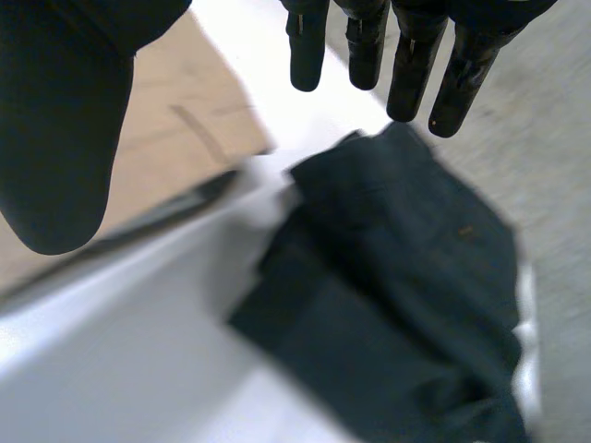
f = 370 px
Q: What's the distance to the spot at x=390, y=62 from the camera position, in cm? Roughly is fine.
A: I'd say 60 centimeters.
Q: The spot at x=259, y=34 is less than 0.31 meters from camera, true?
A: no
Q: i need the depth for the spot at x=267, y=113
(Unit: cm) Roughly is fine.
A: It's roughly 38 centimeters from the lens.
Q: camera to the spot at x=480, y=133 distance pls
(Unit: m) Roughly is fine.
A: Somewhere near 0.57 meters.
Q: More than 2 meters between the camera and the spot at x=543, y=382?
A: no
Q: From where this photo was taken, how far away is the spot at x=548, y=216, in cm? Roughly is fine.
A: The spot at x=548, y=216 sits about 56 centimeters away.
